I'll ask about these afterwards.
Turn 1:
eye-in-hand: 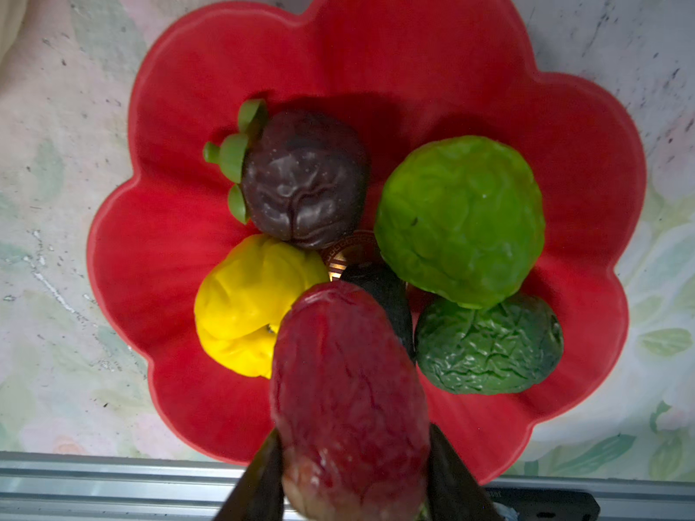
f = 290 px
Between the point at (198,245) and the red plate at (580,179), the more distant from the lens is the point at (198,245).
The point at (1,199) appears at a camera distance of 0.178 m.
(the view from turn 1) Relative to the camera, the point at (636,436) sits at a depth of 0.230 m.
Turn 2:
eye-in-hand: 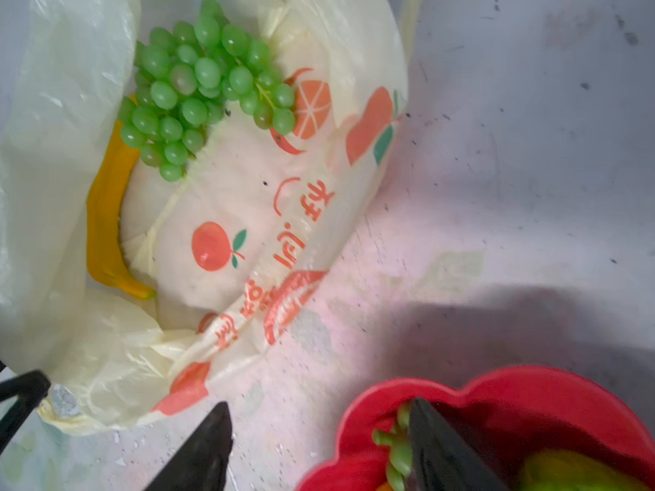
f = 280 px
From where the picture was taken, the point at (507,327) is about 0.197 m away.
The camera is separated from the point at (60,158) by 0.177 m.
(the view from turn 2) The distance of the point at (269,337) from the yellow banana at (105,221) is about 0.227 m.
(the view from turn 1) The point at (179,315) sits 0.168 m from the camera.
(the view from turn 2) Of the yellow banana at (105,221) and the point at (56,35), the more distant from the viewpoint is the yellow banana at (105,221).
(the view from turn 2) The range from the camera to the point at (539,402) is 0.167 m.
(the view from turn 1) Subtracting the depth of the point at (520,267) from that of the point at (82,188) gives 0.063 m.
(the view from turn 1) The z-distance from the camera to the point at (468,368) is 0.140 m.
